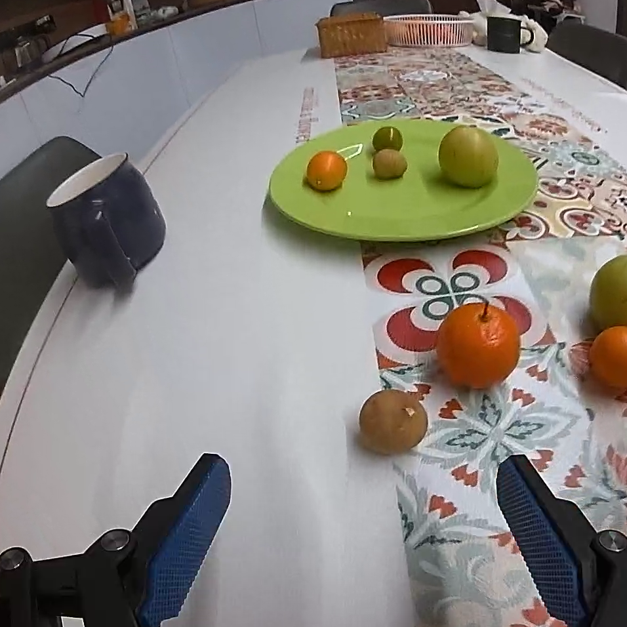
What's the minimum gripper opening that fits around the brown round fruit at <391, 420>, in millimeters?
28 millimeters

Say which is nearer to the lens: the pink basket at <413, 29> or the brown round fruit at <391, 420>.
The brown round fruit

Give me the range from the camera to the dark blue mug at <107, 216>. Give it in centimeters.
23.8 centimeters

